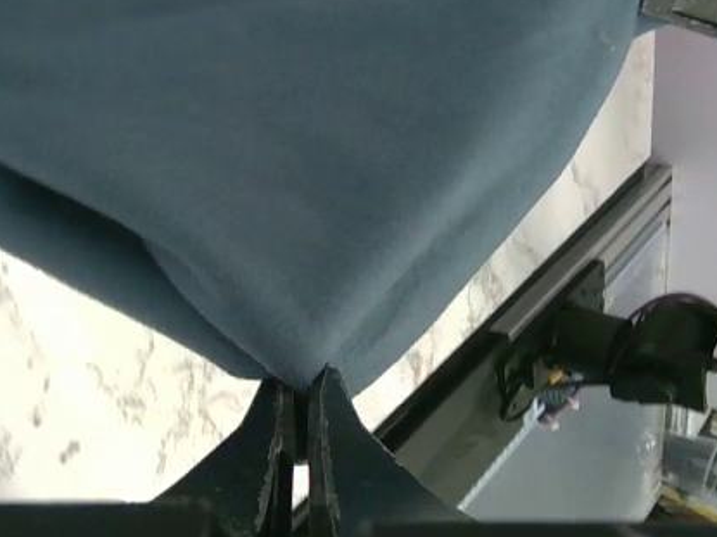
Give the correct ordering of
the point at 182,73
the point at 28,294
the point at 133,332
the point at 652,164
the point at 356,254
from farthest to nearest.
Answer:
the point at 652,164 > the point at 133,332 > the point at 28,294 > the point at 182,73 > the point at 356,254

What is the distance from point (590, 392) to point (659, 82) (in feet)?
1.186

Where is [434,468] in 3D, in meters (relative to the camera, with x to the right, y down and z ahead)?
(0.060, 0.161, 0.544)

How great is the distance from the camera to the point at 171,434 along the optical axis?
0.339m

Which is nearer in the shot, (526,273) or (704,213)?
(526,273)

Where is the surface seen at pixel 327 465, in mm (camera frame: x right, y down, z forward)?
(-4, 26, 88)

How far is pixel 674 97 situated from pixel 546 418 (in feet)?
1.305

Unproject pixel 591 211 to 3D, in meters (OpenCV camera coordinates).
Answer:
(0.228, -0.056, 0.687)

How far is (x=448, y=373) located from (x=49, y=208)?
0.407 metres

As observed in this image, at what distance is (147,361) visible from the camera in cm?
31.9

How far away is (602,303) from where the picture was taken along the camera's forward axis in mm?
729

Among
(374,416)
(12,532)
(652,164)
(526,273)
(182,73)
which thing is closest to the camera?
(12,532)

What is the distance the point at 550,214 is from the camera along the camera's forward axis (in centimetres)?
62.0

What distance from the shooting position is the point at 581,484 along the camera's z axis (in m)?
0.827

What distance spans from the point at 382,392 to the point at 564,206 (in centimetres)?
27.5

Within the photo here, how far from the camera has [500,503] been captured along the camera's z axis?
2.168 ft

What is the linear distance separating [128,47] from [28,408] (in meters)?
0.167

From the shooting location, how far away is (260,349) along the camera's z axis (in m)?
0.134

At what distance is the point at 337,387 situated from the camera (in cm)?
12.4

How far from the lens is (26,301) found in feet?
0.877

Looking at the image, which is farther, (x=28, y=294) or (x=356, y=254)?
(x=28, y=294)

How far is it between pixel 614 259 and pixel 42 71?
2.211ft

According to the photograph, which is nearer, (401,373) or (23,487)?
(23,487)
